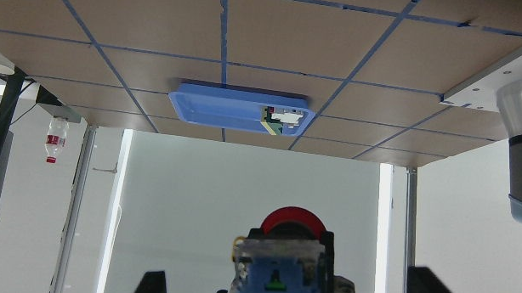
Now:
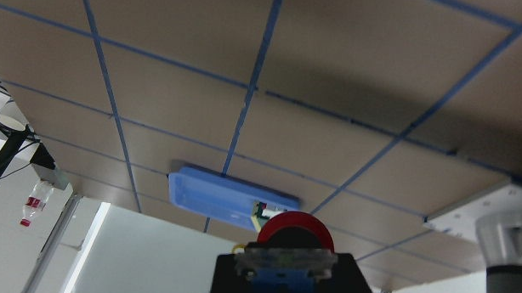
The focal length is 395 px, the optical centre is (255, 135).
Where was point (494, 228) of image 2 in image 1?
[516, 97]
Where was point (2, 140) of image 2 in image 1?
[2, 85]
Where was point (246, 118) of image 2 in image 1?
[229, 23]
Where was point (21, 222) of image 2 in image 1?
[47, 160]
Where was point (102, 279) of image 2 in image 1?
[142, 195]
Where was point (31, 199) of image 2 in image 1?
[49, 137]
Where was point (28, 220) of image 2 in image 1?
[53, 157]
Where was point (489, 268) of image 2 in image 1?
[512, 138]
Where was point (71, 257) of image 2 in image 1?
[110, 180]
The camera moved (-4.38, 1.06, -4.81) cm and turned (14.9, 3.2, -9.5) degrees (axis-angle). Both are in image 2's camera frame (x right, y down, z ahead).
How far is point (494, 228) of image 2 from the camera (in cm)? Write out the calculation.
In image 1: (516, 97)
Lens distortion: small
Corrected for the turn = (516, 97) rotated by (-14.9, -3.2, 9.5) degrees = (485, 241)
Shift in y = 241 - 228 = 13 px
Pixels from centre = 241 - 135 = 106 px
Depth = (focal length × move down - pixels from centre × move ahead) / shift = (395 × 1.06 - 106 × (-4.81)) / 13 = (418.7 - (-509.86)) / 13 = 928.56 / 13 = 71.4 cm
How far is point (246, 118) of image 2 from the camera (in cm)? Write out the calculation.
In image 1: (229, 23)
Lens distortion: small
Corrected for the turn = (229, 23) rotated by (-14.9, -3.2, 9.5) degrees = (218, 124)
Shift in x = 218 - 246 = -28 px
Pixels from centre = 218 - 255 = -37 px
Depth = (focal length × move right - pixels from centre × move ahead) / shift = (395 × (-4.38) - (-37) × (-4.81)) / (-28) = (-1730.1 - 177.97) / (-28) = -1908.07 / (-28) = 68.1 cm
